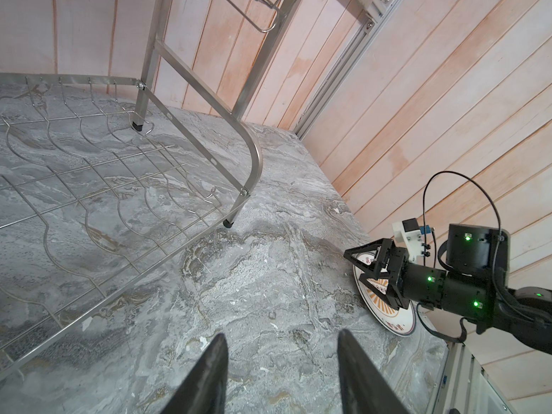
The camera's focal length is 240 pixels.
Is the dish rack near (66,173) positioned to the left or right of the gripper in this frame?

left

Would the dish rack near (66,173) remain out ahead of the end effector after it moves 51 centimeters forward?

no

